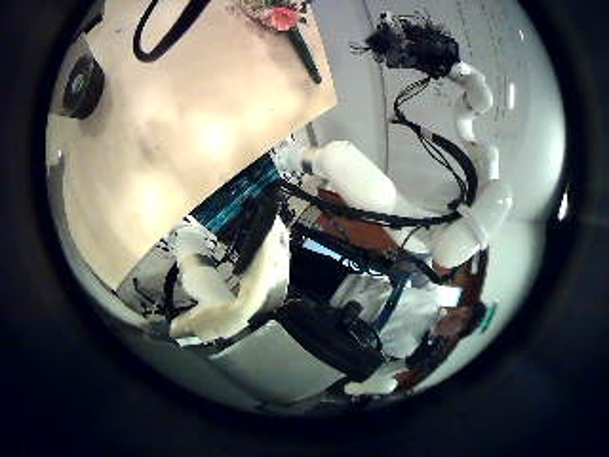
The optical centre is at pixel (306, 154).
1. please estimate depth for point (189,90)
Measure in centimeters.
25.6 centimeters.
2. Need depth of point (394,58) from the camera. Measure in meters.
0.277 meters.
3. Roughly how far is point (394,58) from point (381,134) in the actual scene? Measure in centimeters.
93.8 centimeters.
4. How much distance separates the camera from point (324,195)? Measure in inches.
75.2 inches.
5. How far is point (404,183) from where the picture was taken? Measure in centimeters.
120.9 centimeters.
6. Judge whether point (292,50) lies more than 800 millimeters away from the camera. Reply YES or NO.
NO.
